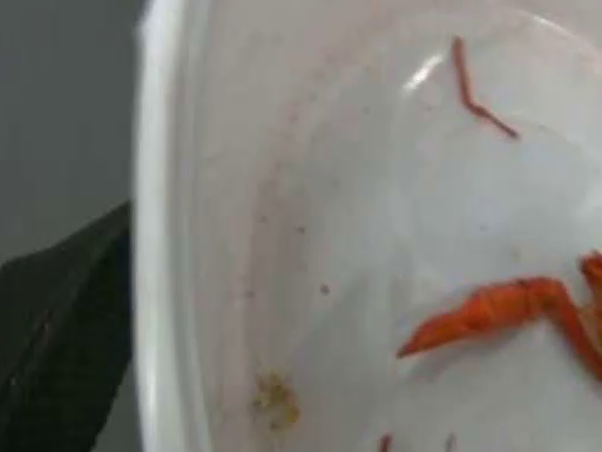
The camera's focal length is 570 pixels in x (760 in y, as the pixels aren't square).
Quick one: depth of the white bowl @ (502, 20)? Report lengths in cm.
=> roughly 19.4 centimeters
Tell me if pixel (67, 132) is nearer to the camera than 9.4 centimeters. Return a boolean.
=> false
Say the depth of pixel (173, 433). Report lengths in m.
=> roughly 0.063 meters
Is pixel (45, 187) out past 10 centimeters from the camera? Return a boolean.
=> true
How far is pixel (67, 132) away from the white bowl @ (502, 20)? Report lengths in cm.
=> roughly 14.3 centimeters
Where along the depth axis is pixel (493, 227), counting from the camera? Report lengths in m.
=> roughly 0.183 meters
